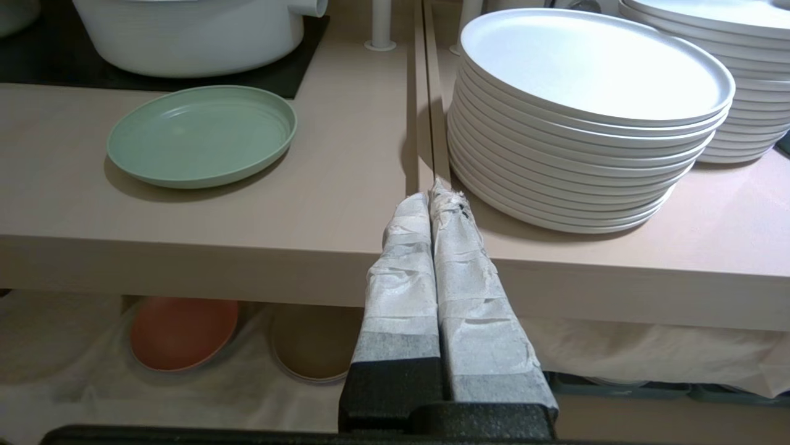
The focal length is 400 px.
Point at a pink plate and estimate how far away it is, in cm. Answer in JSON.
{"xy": [183, 332], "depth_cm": 70.1}
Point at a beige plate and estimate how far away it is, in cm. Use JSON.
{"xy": [315, 348], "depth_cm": 70.2}
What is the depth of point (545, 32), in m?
0.391
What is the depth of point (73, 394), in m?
0.662
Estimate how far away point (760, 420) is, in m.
0.735
